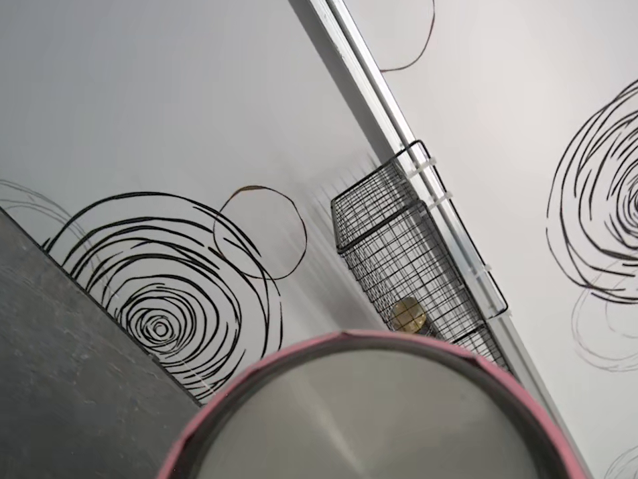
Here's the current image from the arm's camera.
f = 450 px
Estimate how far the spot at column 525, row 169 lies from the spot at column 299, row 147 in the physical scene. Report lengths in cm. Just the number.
29.3
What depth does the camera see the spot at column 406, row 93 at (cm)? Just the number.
53.7
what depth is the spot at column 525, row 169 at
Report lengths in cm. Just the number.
56.9
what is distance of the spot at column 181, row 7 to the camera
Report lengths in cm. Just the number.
50.8
